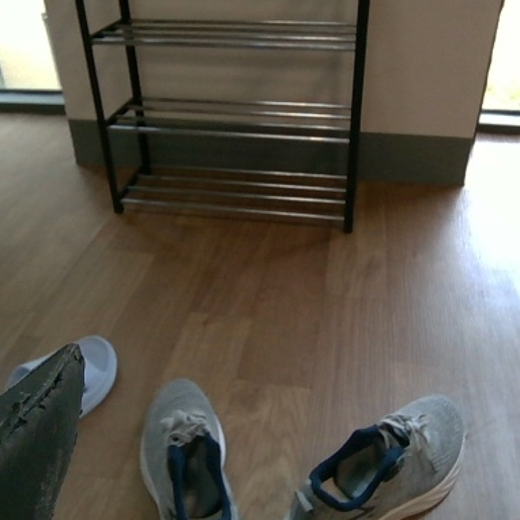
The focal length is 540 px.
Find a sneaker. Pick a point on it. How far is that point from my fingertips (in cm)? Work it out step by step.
Where the fingertips would meet: pixel (307, 363), depth ~ 10.0 cm
Sneaker: pixel (395, 467), depth ~ 53.9 cm
Ahead = object depth - fingertip depth = 53.9 - 10.0 = 43.9 cm
Right of the fingertips ~ 12.3 cm
Down from the fingertips ~ 20.3 cm
Straight-line distance = sqrt(ahead**2 + right**2 + down**2) = sqrt(43.9**2 + 12.3**2 + 20.3**2) = 49.9 cm
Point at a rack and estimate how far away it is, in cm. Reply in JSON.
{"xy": [271, 193], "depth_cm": 124.1}
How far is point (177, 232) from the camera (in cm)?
108.9
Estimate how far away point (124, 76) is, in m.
1.232
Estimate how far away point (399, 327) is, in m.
0.853
